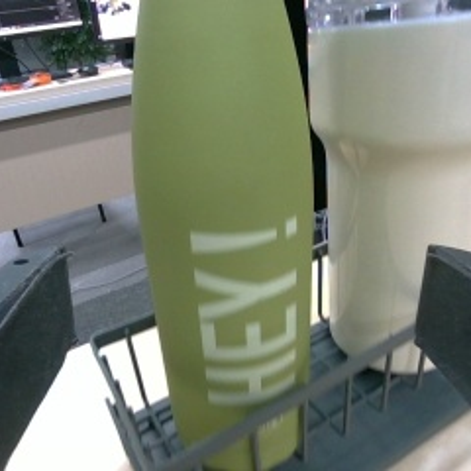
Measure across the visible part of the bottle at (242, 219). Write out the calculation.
True span ≈ 6.3 cm
Opposite edges: (142, 224), (312, 216)
Apparent span = √((312 - 142)² + (224 - 216)²) = 170 px
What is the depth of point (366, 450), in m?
0.25
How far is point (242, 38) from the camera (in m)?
0.12
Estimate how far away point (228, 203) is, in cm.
13.8
